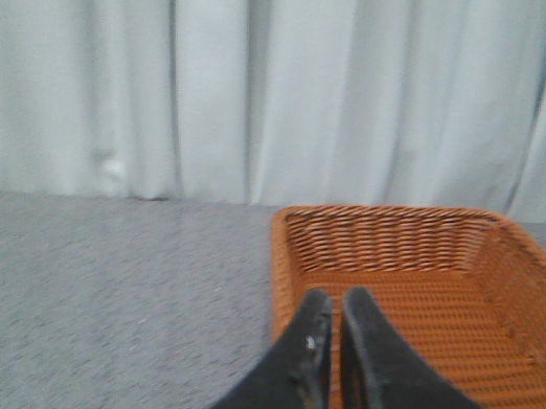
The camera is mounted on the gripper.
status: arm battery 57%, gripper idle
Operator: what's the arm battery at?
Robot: 57%
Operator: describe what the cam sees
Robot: An empty-looking orange-brown bin sits on a speckled grey surface in front of a pale curtain, with dark blurry gripper fingers at the bottom.
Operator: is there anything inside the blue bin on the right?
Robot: The bin on the right is orange-brown, not blue, and the part in view looks empty.
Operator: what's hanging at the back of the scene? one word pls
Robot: Curtain
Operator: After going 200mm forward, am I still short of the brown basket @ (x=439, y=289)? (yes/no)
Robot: Yes.
